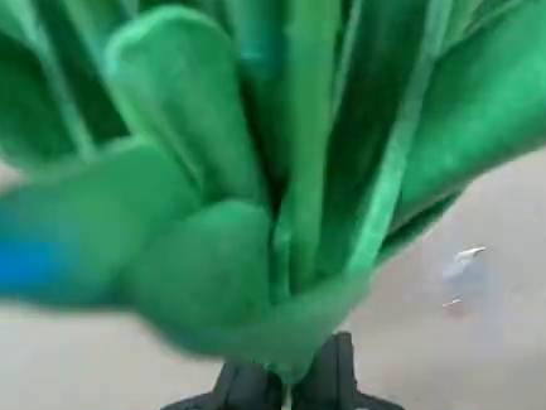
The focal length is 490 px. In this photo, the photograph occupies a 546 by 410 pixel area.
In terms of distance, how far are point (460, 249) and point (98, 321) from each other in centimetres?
41.9

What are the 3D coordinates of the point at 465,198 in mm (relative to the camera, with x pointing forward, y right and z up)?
(529, 217, 7)

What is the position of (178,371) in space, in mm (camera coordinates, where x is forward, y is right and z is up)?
(551, -103, -184)

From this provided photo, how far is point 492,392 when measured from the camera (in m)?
0.482

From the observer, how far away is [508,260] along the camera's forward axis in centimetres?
50.6

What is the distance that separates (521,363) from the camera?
48.2 centimetres

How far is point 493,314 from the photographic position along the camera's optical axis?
0.497m

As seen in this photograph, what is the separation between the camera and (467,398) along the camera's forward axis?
48.6 cm

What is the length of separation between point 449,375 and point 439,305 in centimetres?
7.2

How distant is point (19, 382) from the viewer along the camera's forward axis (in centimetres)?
58.4

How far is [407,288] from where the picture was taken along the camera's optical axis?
52.0 centimetres

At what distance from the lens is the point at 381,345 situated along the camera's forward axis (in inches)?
20.22

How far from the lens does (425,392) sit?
0.495m

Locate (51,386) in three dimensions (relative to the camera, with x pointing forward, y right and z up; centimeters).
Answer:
(57.6, -24.9, -20.6)
